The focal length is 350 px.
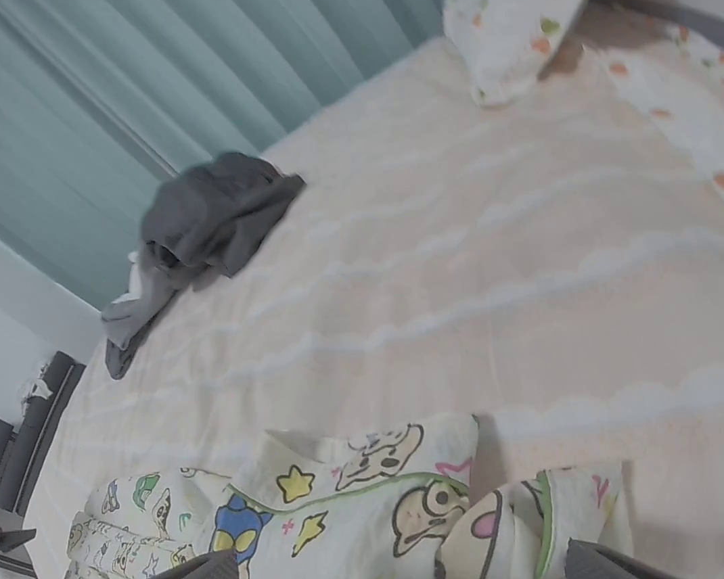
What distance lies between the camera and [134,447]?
38.1cm

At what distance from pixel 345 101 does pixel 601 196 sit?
95.9cm

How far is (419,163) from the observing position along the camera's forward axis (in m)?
0.367

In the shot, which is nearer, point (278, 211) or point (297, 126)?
point (278, 211)

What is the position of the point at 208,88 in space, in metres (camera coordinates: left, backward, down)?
(0.637, -1.373, -0.862)

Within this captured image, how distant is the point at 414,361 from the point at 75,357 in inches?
117.08

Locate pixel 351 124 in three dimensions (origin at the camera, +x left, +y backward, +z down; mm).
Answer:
(24, -696, -330)

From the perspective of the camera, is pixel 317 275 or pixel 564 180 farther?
pixel 317 275

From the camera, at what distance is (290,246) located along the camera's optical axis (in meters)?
0.434

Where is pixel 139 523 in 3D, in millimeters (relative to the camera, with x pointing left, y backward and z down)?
(228, -263, 214)

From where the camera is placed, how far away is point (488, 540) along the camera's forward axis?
8.2cm

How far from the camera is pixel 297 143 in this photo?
0.947 meters

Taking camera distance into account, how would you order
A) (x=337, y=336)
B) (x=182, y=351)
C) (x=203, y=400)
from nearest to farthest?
1. (x=337, y=336)
2. (x=203, y=400)
3. (x=182, y=351)

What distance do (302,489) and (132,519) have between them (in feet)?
0.859

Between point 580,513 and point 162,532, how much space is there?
0.309 metres

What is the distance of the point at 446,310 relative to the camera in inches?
8.36

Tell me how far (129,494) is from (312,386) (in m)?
0.268

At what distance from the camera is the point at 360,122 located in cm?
64.8

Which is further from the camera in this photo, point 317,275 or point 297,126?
point 297,126

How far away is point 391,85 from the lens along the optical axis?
28.18 inches

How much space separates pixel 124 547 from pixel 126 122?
184.7 centimetres

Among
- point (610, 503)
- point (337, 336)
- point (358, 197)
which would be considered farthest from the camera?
point (358, 197)

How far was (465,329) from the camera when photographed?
0.634ft
